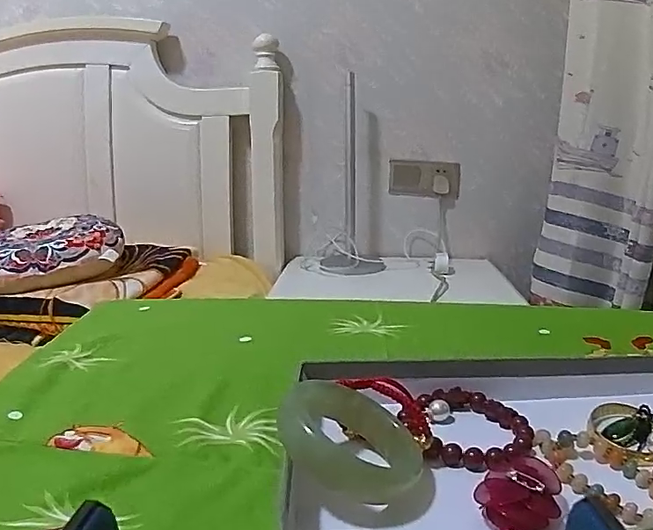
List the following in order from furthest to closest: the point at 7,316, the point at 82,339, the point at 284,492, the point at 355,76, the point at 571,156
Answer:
the point at 355,76 → the point at 571,156 → the point at 7,316 → the point at 82,339 → the point at 284,492

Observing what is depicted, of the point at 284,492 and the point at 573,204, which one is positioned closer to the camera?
the point at 284,492

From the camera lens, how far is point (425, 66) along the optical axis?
127.5 centimetres

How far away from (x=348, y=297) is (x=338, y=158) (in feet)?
1.417

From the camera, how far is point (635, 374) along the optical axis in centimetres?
34.5

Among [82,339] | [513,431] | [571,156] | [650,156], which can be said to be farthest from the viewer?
[571,156]

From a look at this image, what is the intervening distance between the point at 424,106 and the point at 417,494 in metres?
1.181

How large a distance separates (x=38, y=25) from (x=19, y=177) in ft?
1.428

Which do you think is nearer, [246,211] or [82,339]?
[82,339]

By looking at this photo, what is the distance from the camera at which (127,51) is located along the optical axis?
1.258 meters

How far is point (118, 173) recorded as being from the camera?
134.9 centimetres

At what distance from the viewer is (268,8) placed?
1.265 metres

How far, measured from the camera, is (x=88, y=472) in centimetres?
27.0

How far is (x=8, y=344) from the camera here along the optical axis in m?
0.907

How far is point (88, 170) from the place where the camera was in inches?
53.24

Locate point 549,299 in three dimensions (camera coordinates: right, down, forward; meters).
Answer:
(0.455, 0.060, 1.046)

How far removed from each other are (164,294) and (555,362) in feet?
2.948

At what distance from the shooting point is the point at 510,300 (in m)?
1.028

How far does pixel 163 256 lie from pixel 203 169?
0.268m

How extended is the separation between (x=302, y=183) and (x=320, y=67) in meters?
0.300

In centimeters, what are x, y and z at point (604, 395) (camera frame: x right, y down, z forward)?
(19.9, 8.8, 34.5)

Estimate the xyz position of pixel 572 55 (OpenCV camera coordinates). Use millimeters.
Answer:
(513, -467, 1020)

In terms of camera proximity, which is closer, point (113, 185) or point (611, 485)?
point (611, 485)
